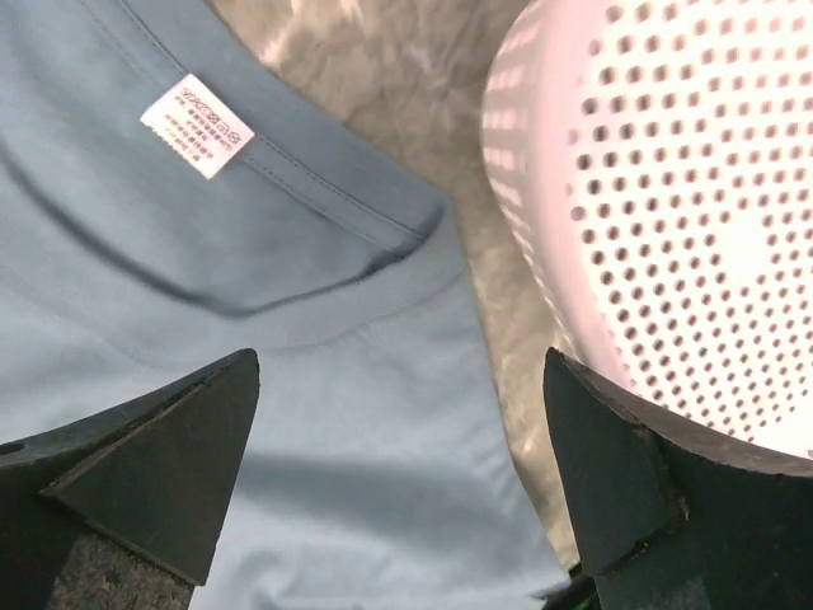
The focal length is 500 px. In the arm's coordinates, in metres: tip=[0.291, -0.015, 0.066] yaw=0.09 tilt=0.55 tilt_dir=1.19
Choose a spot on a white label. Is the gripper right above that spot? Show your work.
White label: at (197, 125)
Spot straight below the gripper: (366, 296)
Error right in the picture ≈ -0.053 m
Error up in the picture ≈ 0.066 m
Picture right, in the arm's axes = (cos(yaw), sin(yaw)) = (cos(0.09), sin(0.09)) = (0.996, 0.090)
Picture up, in the arm's axes = (-sin(yaw), cos(yaw)) = (-0.090, 0.996)
Move = error right × picture right + error up × picture up = -0.053 × (0.996, 0.090) + 0.066 × (-0.090, 0.996) = (-0.059, 0.061) m
Target = tip + move = (0.291, -0.015) + (-0.059, 0.061) = (0.232, 0.046) m
Distance to move = √((-0.059)² + 0.061²) = 0.085 m
Lined up (within 0.02 m)? 0.085 ≥ 0.02, so no
